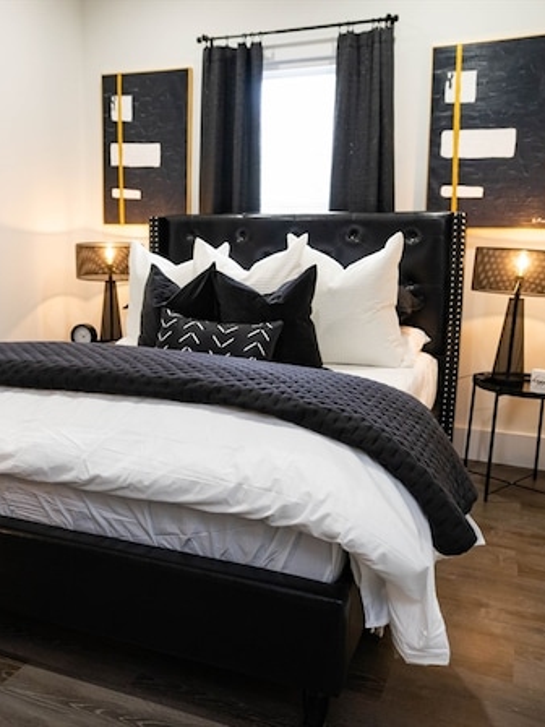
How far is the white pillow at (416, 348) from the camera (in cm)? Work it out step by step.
Edges: (413, 326), (413, 367)
Physical size ≈ 19.6 cm
Size in the image = 367 - 326 = 41 px
Focal length ≈ 650 px
Distance = focal length × physical size / size in the image = 650 × 19.6 / 41 = 310.7 cm
